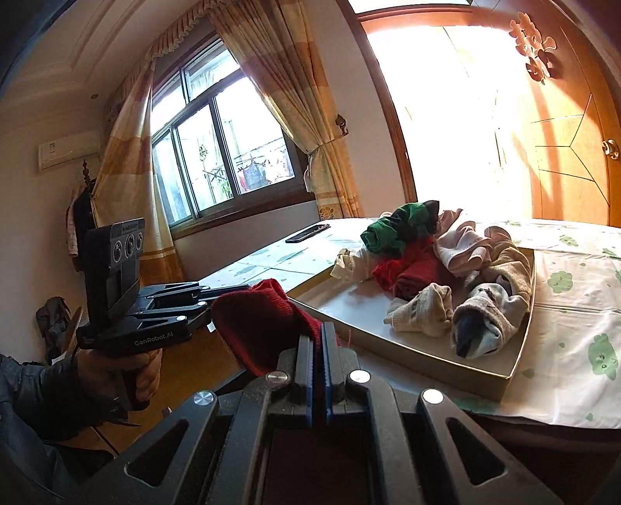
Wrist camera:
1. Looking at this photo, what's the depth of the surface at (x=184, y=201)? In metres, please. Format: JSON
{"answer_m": 1.94}
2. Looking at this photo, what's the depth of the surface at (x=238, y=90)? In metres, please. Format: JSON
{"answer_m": 1.32}
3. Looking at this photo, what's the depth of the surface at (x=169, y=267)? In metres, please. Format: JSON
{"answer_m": 1.85}
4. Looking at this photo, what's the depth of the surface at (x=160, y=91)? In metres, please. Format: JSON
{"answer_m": 1.49}
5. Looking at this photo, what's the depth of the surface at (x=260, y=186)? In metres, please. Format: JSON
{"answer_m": 1.59}
